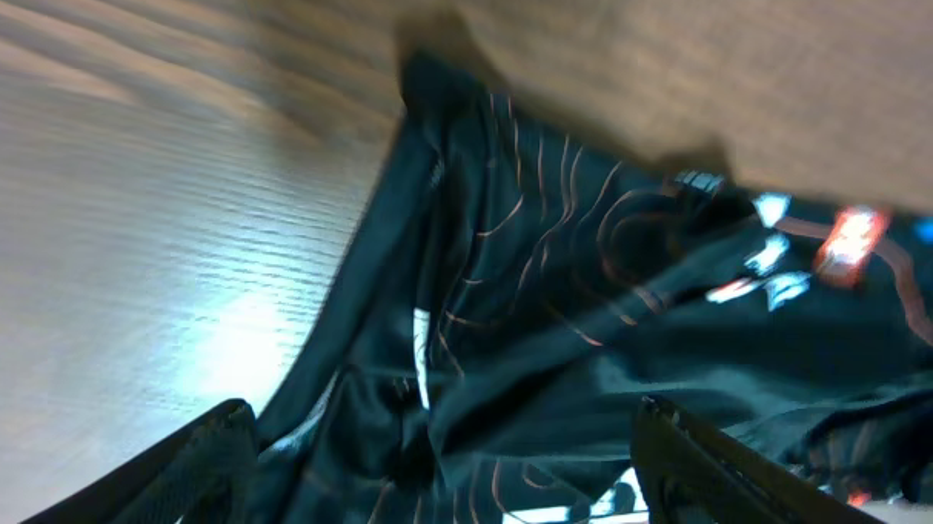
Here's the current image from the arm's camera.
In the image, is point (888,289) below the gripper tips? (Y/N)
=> N
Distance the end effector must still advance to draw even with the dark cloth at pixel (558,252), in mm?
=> 91
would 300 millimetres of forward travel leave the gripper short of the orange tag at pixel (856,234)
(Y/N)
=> N
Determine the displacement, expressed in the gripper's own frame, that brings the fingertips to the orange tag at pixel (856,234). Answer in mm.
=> right 196, then down 25, then forward 144
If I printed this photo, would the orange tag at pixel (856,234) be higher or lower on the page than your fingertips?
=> higher
